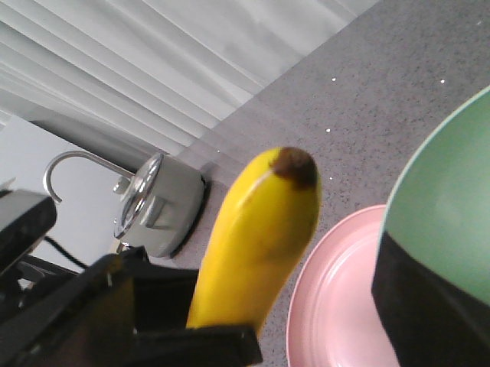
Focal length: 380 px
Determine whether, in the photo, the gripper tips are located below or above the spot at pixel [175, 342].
above
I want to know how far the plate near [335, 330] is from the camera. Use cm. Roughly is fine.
37
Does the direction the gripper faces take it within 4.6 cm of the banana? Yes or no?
yes
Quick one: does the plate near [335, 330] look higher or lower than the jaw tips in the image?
lower
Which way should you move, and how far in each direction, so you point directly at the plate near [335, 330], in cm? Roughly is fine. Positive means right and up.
9, -20
